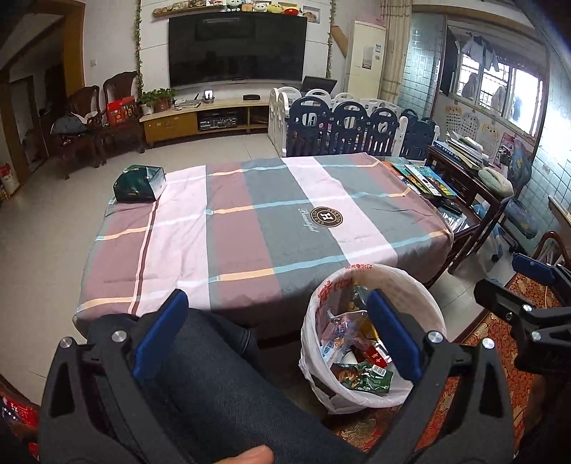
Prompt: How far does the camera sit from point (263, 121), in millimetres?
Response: 2377

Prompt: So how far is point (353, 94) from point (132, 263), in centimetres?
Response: 298.9

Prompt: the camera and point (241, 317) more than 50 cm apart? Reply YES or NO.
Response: NO

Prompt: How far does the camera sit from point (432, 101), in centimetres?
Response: 190.9

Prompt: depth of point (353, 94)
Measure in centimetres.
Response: 235.4

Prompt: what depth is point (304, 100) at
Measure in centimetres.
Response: 149.9

